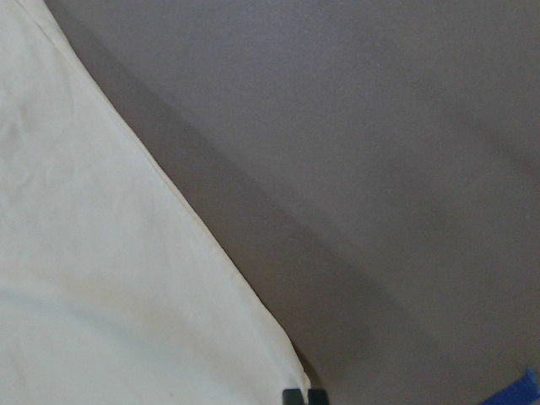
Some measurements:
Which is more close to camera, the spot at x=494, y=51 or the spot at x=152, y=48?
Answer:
the spot at x=494, y=51
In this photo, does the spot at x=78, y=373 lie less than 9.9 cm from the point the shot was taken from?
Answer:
no
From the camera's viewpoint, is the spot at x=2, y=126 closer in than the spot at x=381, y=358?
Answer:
no
